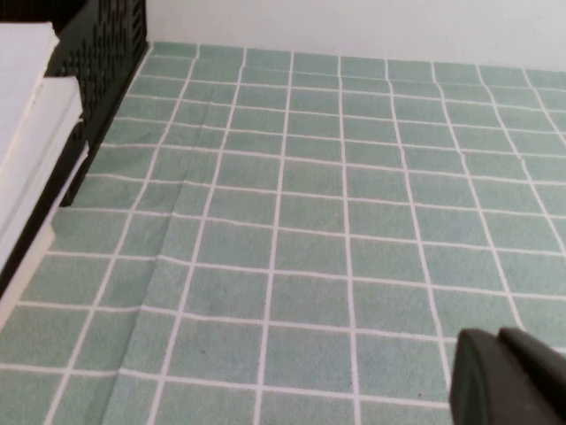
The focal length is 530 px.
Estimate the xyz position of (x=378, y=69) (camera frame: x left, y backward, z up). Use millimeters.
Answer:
(-97, -503, 140)

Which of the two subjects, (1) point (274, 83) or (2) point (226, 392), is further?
(1) point (274, 83)

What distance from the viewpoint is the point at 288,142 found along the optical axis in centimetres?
40.6

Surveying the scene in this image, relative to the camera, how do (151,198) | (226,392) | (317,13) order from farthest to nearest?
(317,13)
(151,198)
(226,392)

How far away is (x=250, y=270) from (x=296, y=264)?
0.03m

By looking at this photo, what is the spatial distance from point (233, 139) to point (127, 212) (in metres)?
0.11

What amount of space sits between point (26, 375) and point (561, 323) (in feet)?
0.92

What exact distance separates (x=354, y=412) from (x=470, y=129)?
0.28m

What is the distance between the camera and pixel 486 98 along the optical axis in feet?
1.57

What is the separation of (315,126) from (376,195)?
90mm

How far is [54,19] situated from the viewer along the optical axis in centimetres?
46.0

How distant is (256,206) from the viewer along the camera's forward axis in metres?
0.35

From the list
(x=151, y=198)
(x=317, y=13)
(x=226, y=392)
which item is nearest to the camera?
(x=226, y=392)

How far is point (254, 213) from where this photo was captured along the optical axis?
34.4 centimetres

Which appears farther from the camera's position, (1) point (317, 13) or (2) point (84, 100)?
(1) point (317, 13)

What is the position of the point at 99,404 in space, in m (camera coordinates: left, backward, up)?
(0.080, -0.243, -0.084)

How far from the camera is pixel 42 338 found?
0.867ft

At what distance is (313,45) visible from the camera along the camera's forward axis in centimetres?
51.3

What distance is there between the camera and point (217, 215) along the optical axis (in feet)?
1.11

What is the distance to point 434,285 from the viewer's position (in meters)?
0.31

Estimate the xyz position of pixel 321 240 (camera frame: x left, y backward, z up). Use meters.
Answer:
(-0.028, -0.331, -0.014)

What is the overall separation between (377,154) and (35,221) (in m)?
0.24

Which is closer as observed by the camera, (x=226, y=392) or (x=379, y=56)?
(x=226, y=392)
